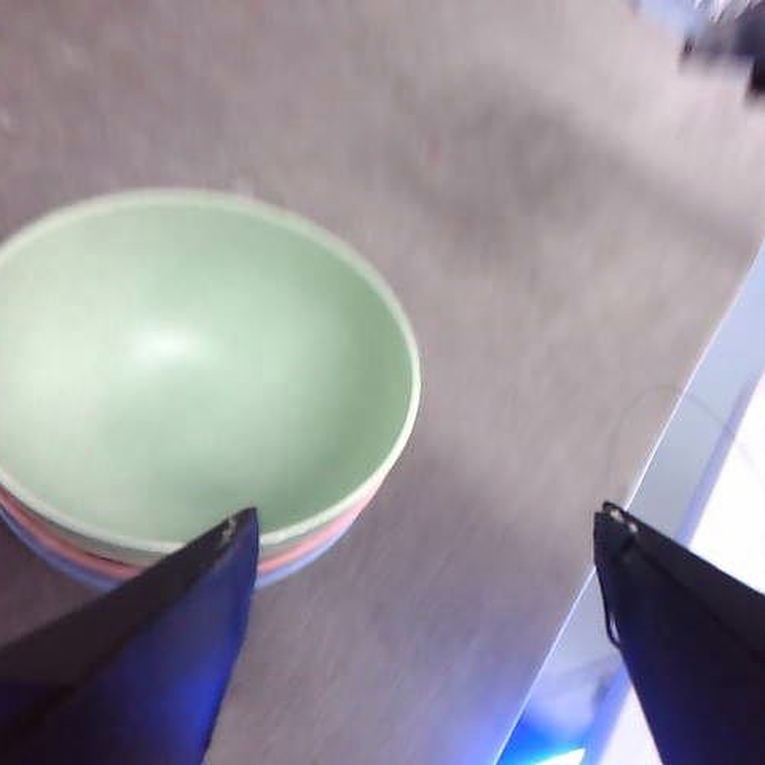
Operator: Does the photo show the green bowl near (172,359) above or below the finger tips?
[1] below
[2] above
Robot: 2
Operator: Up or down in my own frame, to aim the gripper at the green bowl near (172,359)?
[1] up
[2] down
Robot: 2
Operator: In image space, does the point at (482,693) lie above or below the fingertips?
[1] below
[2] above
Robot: 1
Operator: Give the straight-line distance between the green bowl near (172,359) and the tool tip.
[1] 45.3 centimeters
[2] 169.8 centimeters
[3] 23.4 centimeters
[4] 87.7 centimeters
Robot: 3
